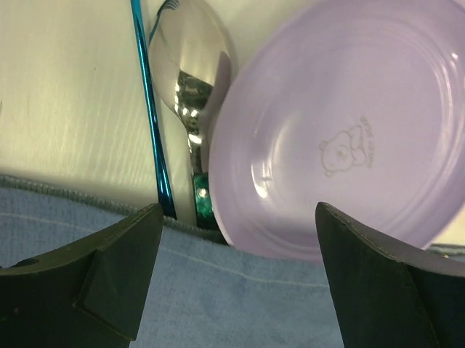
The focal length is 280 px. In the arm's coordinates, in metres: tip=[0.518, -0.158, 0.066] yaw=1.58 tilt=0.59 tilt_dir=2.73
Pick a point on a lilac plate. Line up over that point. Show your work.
Lilac plate: at (343, 115)
Where the gripper would land: (223, 185)
Offset right in the image ≈ 0.082 m
Offset up in the image ≈ 0.041 m
Image right, in the arm's axes = (cos(yaw), sin(yaw)) = (cos(1.58), sin(1.58)) = (-0.009, 1.000)
Image up, in the arm's axes = (-sin(yaw), cos(yaw)) = (-1.000, -0.009)
Move = offset right * image right + offset up * image up = 0.082 * (-0.009, 1.000) + 0.041 * (-1.000, -0.009) = (-0.042, 0.082) m
Goal = tip + move = (0.518, -0.158) + (-0.042, 0.082) = (0.476, -0.076) m
Length of the move = sqrt((-0.042)^2 + 0.082^2) = 0.092 m
Lined up before the move (within 0.02 m)? 0.092 >= 0.02, so no
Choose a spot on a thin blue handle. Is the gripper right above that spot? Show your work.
Thin blue handle: at (165, 196)
Where the gripper would land: (223, 185)
Offset right in the image ≈ -0.037 m
Offset up in the image ≈ -0.005 m
Image right, in the arm's axes = (cos(yaw), sin(yaw)) = (cos(1.58), sin(1.58)) = (-0.009, 1.000)
Image up, in the arm's axes = (-sin(yaw), cos(yaw)) = (-1.000, -0.009)
Move = offset right * image right + offset up * image up = -0.037 * (-0.009, 1.000) + (-0.005) * (-1.000, -0.009) = (0.005, -0.037) m
Goal = tip + move = (0.518, -0.158) + (0.005, -0.037) = (0.523, -0.195) m
Length of the move = sqrt(0.005^2 + (-0.037)^2) = 0.037 m
Lined up (within 0.02 m)? 0.037 >= 0.02, so no
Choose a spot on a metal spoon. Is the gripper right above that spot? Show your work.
Metal spoon: at (189, 59)
Where the gripper would land: (223, 185)
Offset right in the image ≈ -0.016 m
Offset up in the image ≈ 0.075 m
Image right, in the arm's axes = (cos(yaw), sin(yaw)) = (cos(1.58), sin(1.58)) = (-0.009, 1.000)
Image up, in the arm's axes = (-sin(yaw), cos(yaw)) = (-1.000, -0.009)
Move = offset right * image right + offset up * image up = -0.016 * (-0.009, 1.000) + 0.075 * (-1.000, -0.009) = (-0.075, -0.017) m
Goal = tip + move = (0.518, -0.158) + (-0.075, -0.017) = (0.443, -0.175) m
Length of the move = sqrt((-0.075)^2 + (-0.017)^2) = 0.077 m
Lined up (within 0.02 m)? 0.077 >= 0.02, so no
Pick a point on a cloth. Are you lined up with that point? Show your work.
Cloth: at (216, 295)
Where the gripper would land: (223, 185)
Offset right in the image ≈ -0.006 m
Offset up in the image ≈ -0.092 m
Image right, in the arm's axes = (cos(yaw), sin(yaw)) = (cos(1.58), sin(1.58)) = (-0.009, 1.000)
Image up, in the arm's axes = (-sin(yaw), cos(yaw)) = (-1.000, -0.009)
Move = offset right * image right + offset up * image up = -0.006 * (-0.009, 1.000) + (-0.092) * (-1.000, -0.009) = (0.092, -0.005) m
Goal = tip + move = (0.518, -0.158) + (0.092, -0.005) = (0.610, -0.163) m
Length of the move = sqrt(0.092^2 + (-0.005)^2) = 0.092 m
Lined up (within 0.02 m)? 0.092 >= 0.02, so no
